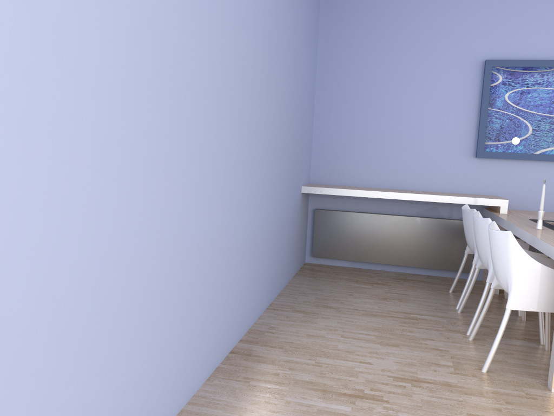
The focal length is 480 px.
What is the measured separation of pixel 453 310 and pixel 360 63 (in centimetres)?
252

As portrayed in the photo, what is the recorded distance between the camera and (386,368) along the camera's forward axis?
264 centimetres

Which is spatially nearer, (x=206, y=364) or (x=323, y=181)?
(x=206, y=364)

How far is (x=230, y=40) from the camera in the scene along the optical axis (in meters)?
2.38

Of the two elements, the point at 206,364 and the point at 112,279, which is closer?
the point at 112,279

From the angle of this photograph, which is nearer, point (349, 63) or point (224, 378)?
point (224, 378)

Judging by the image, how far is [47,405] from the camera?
1251mm

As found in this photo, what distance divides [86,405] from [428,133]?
4.07 meters

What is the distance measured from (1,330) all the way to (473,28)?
4648 millimetres

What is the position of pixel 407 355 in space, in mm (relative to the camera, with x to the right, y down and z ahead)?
(770, 869, 2838)

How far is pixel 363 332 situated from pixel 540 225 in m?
1.42

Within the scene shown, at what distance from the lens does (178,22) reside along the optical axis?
181 centimetres

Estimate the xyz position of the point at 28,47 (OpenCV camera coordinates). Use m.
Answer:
(-0.57, -0.37, 1.10)

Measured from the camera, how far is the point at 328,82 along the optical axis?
4.87 metres

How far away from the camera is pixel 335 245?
4.94 m

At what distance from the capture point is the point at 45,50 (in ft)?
3.76

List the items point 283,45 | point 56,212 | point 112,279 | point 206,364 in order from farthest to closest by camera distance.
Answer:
point 283,45, point 206,364, point 112,279, point 56,212

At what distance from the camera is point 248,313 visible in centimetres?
307

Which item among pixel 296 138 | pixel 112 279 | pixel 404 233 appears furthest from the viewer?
pixel 404 233

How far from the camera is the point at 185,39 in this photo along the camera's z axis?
1.88 meters

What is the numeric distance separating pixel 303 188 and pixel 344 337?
1830 millimetres

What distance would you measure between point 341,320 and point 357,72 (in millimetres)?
2588

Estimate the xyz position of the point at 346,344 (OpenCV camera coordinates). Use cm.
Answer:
(43, 84, 295)
